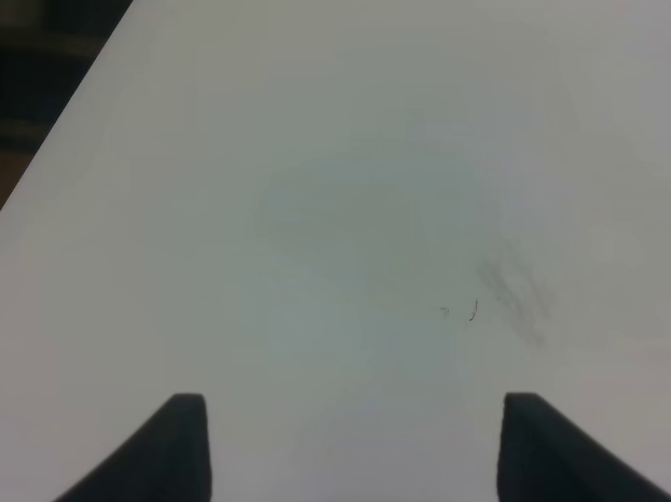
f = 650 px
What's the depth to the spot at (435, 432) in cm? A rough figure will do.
approximately 35cm
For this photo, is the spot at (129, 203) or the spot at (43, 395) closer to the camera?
the spot at (43, 395)
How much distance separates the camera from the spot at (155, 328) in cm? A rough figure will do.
approximately 38cm
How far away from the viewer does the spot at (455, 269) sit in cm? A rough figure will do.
approximately 41cm
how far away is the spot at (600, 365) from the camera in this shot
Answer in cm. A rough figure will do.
approximately 37cm
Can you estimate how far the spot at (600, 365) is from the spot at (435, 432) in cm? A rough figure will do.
approximately 11cm
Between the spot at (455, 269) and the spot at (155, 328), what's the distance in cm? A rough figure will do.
approximately 18cm
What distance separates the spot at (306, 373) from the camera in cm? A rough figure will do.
approximately 37cm
